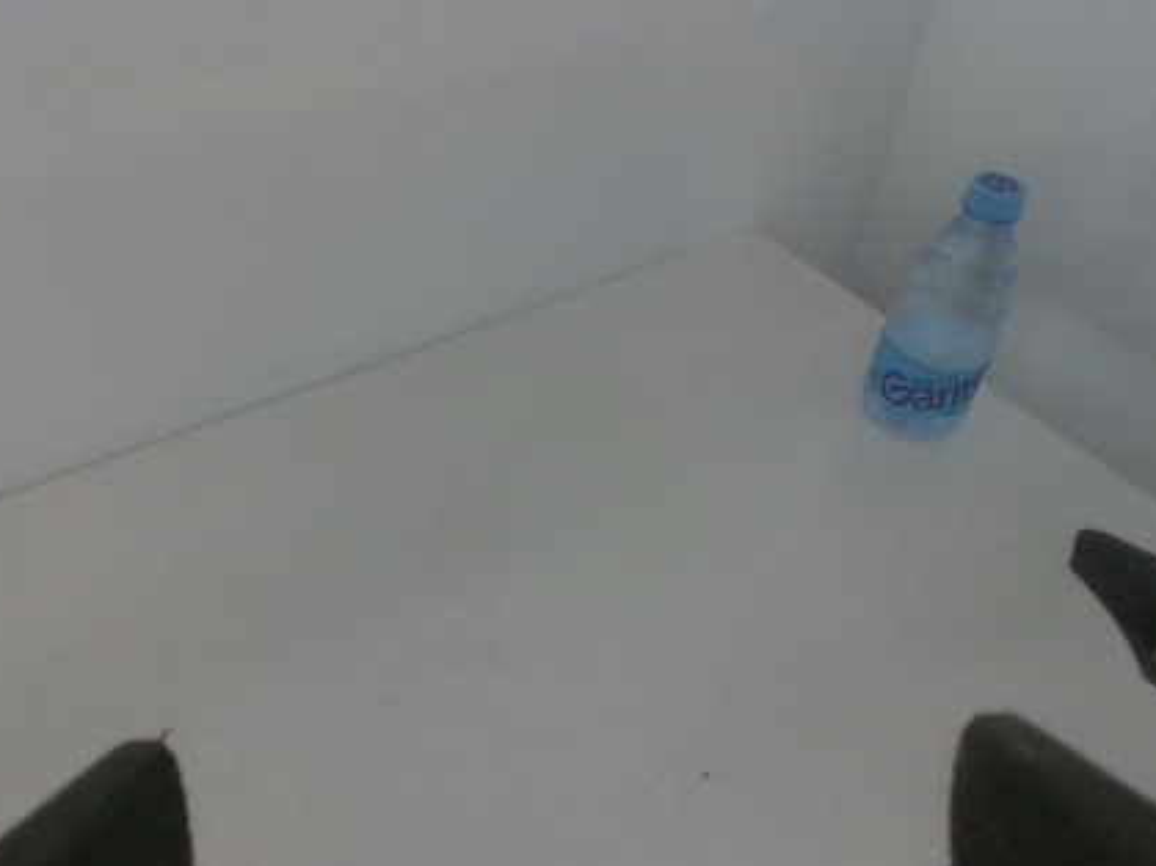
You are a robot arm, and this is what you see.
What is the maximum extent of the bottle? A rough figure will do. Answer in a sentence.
The real-world length of the bottle comes to approximately 17 cm.
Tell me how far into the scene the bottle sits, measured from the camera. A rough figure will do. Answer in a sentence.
In camera coordinates, the bottle has a depth of 71 cm.
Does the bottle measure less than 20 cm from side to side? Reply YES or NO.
YES
